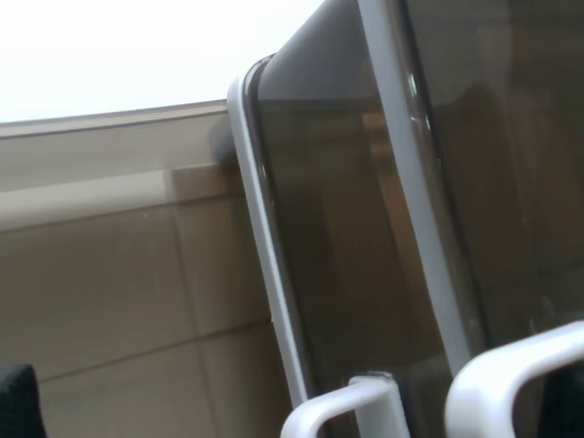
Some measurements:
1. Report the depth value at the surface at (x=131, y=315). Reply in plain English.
Seen from the camera, the surface at (x=131, y=315) lies at a depth of 299 millimetres.
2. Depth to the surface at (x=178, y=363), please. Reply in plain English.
Measured from the camera, the surface at (x=178, y=363) is 305 millimetres away.
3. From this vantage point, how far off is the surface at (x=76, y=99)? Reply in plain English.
The depth of the surface at (x=76, y=99) is 302 millimetres.
